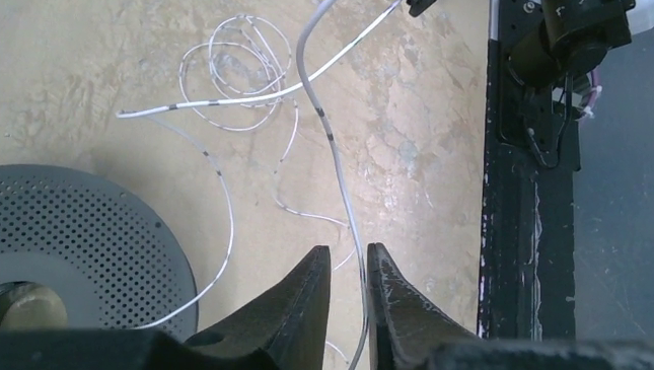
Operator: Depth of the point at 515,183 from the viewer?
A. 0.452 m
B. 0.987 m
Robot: A.
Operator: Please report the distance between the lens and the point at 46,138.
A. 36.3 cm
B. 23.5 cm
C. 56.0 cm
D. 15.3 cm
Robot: A.
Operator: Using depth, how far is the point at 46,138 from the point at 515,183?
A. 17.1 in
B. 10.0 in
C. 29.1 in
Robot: A.
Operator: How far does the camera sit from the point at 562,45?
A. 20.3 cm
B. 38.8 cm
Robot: B.
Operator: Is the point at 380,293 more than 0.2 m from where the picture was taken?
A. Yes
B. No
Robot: B.
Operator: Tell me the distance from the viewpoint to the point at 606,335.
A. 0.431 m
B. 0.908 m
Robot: A.
